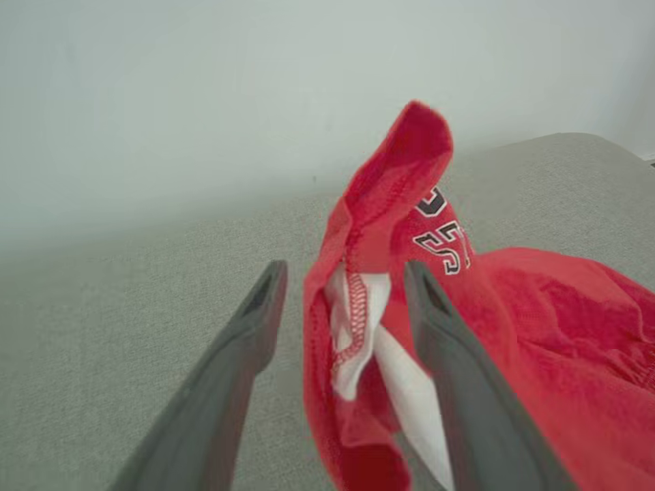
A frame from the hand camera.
Between the surface at column 323, row 152 and the surface at column 59, row 43, the object deeper in the scene is the surface at column 323, row 152.
Of the surface at column 202, row 56 and the surface at column 21, row 218, the more remote from the camera is the surface at column 21, row 218.
The camera depth at the surface at column 162, row 201 is 46 cm.
